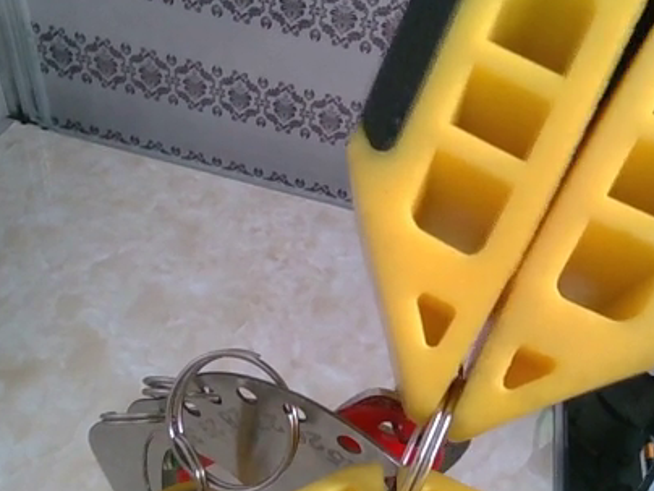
camera-to-spot at pixel [25, 308] distance (cm): 63.5
the spot at pixel [75, 298] depth (cm): 65.0
the spot at pixel [467, 363] depth (cm): 8.0
sensor-to-spot at pixel [442, 407] distance (cm): 8.0
the spot at pixel [611, 89] distance from lens (cm): 7.4
the spot at pixel [219, 300] depth estimate (cm): 66.6
